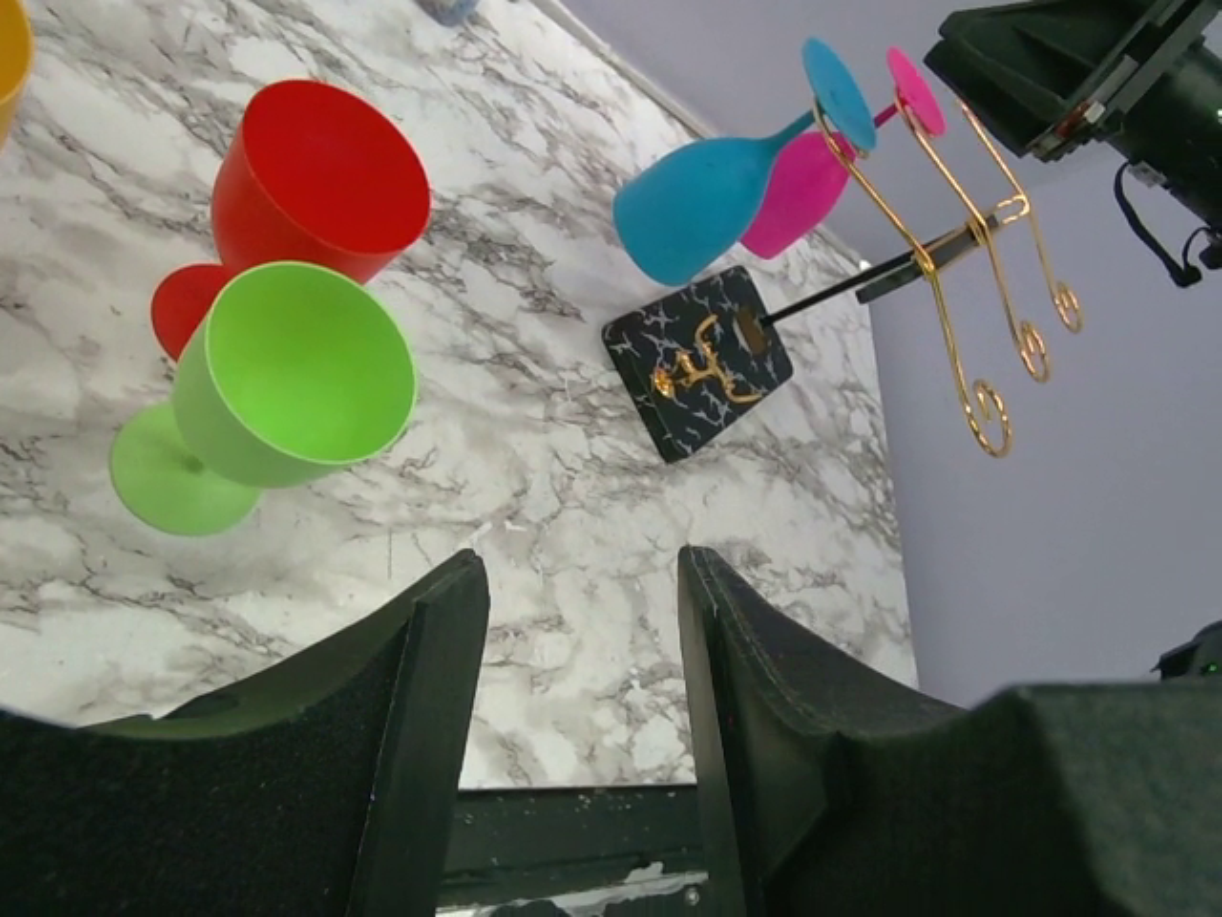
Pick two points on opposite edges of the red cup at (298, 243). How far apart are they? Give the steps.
Actual span ≈ 7.2 cm
Opposite edges: (212, 201), (369, 278)
Apparent span = √((369 − 212)² + (278 − 201)²) = 175 px
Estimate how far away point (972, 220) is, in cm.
57.1
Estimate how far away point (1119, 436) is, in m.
0.85
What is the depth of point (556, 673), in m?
0.54
